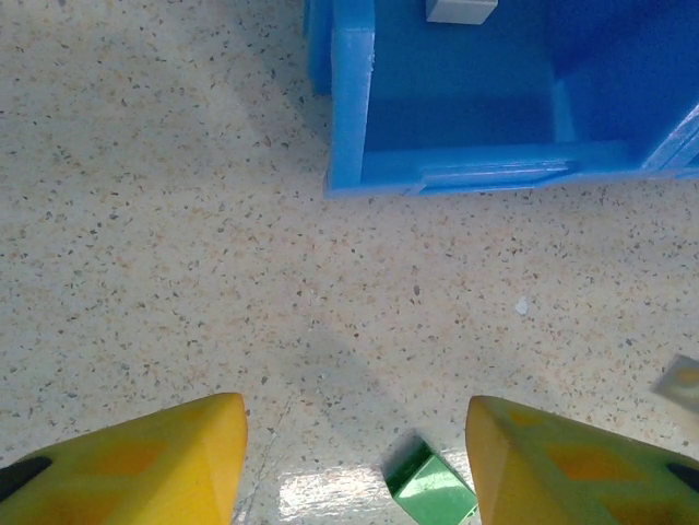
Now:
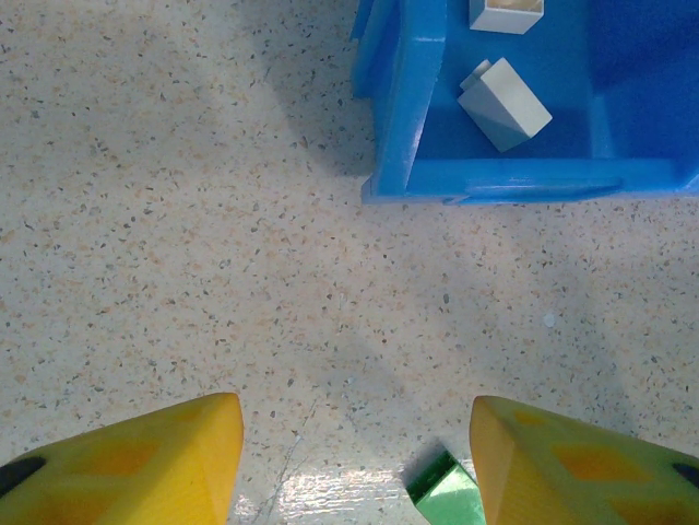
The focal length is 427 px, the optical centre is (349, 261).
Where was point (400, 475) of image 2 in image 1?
[378, 468]
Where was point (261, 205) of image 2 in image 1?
[227, 205]
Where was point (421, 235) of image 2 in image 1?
[388, 228]
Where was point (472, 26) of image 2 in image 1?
[428, 19]
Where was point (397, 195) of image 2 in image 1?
[351, 187]
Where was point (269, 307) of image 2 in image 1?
[239, 306]
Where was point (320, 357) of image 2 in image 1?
[293, 353]
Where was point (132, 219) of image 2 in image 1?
[99, 224]
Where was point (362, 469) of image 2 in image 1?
[340, 464]
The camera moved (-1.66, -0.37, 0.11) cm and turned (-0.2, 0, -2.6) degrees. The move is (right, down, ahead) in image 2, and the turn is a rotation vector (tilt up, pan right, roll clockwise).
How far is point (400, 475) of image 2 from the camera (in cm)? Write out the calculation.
Same point in image 1: (378, 468)
Lens distortion: small
Corrected for the turn = (378, 468) rotated by (0.2, 0, 2.6) degrees = (369, 467)
Parallax in x = 369 - 400 = -31 px
Pixels from centre = 369 - 349 = 20 px
Depth = (focal length · move right - pixels from centre · move ahead) / parallax = (427 · (-1.66) - 20 · 0.11) / (-31) = (-708.82 - 2.2) / (-31) = -711.02 / (-31) = 22.9 cm
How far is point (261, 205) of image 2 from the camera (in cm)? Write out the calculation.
Same point in image 1: (227, 205)
Lens distortion: small
Corrected for the turn = (227, 205) rotated by (0.2, 0, 2.6) degrees = (230, 198)
Parallax in x = 230 - 261 = -31 px
Pixels from centre = 230 - 349 = -119 px
Depth = (focal length · move right - pixels from centre · move ahead) / parallax = (427 · (-1.66) - (-119) · 0.11) / (-31) = (-708.82 - (-13.09)) / (-31) = -695.73 / (-31) = 22.4 cm
